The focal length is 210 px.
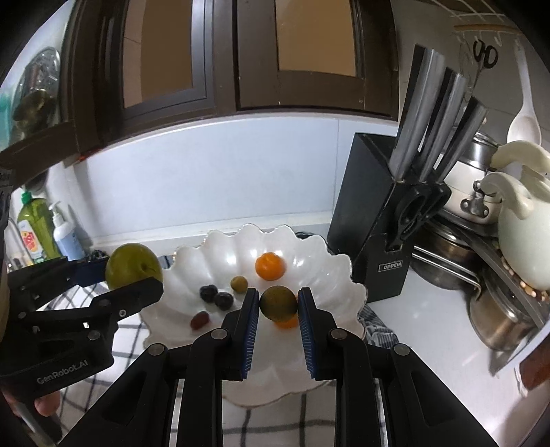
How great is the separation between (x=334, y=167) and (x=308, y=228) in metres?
0.129

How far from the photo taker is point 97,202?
1.091 ft

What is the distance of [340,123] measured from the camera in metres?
0.326

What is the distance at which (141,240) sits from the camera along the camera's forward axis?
38.8cm

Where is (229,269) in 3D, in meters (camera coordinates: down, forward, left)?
(0.055, 0.347, 0.082)

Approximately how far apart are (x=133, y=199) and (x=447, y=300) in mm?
626

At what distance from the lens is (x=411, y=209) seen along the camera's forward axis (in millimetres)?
191

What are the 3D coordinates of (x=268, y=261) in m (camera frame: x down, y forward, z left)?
(0.038, 0.327, 0.015)

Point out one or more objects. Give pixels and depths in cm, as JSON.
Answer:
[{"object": "small olive fruit", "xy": [277, 303], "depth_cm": 11.6}, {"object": "knife block", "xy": [375, 220], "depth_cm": 22.3}, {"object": "cloth", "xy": [309, 413], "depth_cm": 17.0}]

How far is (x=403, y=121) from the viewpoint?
0.473ft

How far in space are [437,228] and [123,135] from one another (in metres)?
0.678

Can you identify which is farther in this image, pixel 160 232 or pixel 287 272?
pixel 160 232

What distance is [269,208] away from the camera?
0.406 metres

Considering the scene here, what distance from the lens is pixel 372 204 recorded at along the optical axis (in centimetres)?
22.5

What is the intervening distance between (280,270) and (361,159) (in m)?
0.202

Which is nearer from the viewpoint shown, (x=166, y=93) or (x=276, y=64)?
(x=276, y=64)

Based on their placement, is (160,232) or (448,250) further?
(160,232)

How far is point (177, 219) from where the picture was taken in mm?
391
